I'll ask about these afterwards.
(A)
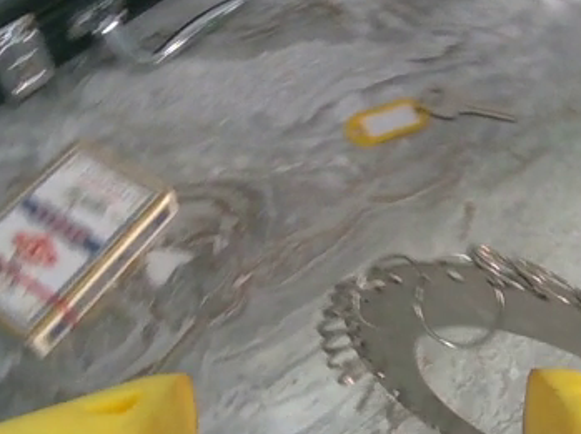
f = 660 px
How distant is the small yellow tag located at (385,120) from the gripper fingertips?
~27.9 centimeters.
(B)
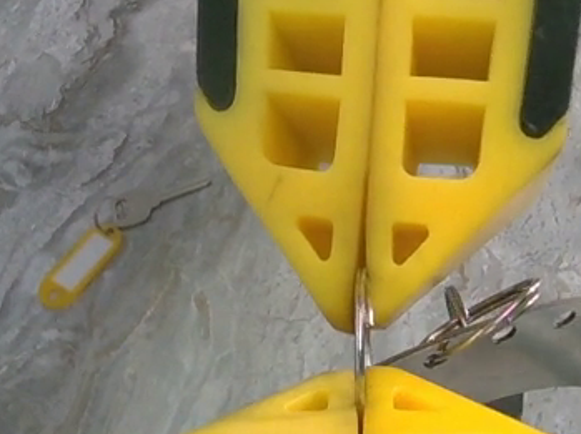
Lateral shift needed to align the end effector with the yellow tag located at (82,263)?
Left 13.3 centimeters.
